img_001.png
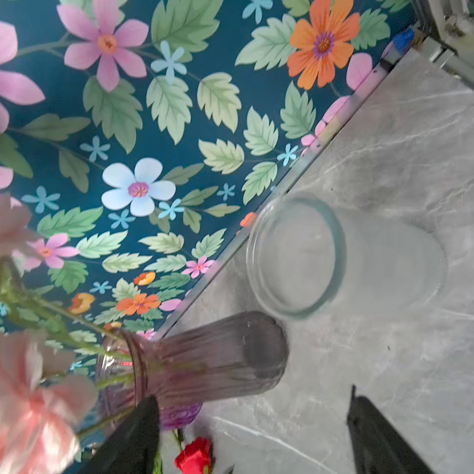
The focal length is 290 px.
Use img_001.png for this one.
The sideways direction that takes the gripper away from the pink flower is right.
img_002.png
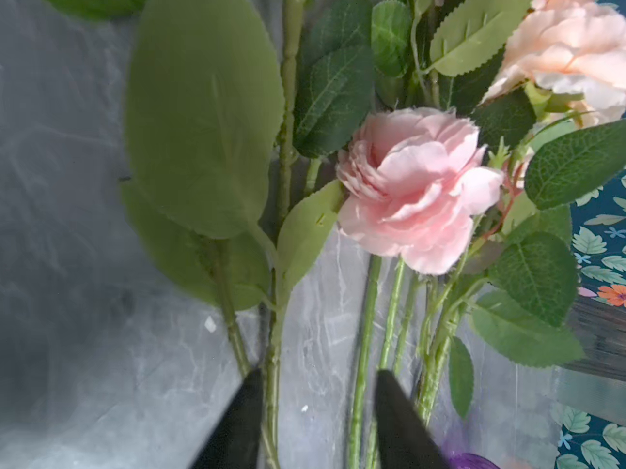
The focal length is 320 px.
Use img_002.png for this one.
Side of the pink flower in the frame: right.
